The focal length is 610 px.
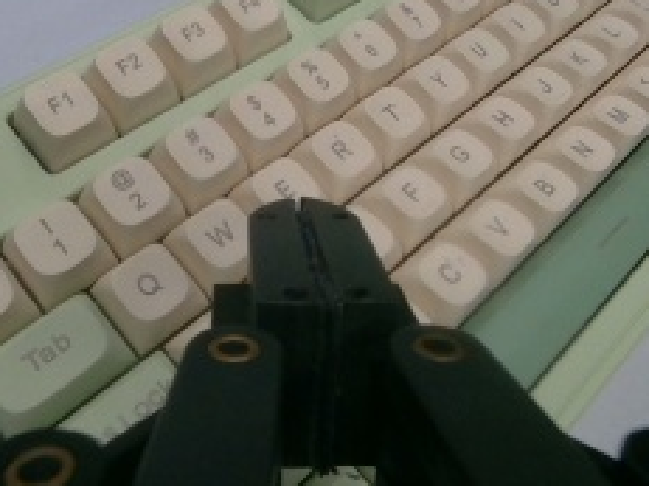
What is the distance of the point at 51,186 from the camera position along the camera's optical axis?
0.13 m

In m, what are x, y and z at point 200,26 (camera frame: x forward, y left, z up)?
(0.148, 0.031, 0.054)

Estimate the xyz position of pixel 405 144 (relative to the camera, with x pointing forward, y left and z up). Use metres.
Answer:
(0.156, -0.020, 0.025)

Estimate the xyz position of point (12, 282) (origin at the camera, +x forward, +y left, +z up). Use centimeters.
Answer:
(11.1, 6.1, -0.8)

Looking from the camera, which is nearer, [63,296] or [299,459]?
[299,459]

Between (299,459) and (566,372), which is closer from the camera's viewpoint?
(299,459)

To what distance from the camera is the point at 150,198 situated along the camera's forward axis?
0.13m

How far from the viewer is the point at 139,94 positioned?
0.14 metres

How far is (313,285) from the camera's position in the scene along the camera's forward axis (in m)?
0.08

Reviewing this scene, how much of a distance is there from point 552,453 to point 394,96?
11.6cm

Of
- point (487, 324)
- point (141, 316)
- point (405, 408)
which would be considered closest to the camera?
point (405, 408)

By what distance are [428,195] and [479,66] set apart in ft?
0.16

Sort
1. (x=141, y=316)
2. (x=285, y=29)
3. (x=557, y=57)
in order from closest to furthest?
1. (x=141, y=316)
2. (x=285, y=29)
3. (x=557, y=57)

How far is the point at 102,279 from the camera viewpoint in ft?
0.39

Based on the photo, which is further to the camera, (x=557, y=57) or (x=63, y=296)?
(x=557, y=57)

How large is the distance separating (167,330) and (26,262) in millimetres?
31

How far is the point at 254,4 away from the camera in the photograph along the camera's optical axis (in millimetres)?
157

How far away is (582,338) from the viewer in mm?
145

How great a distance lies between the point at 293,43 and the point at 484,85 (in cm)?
5.4

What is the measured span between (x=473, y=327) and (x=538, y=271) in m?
0.02

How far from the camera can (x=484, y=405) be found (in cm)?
6.4

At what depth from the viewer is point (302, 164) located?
0.15 m

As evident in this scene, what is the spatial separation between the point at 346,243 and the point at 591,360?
82mm
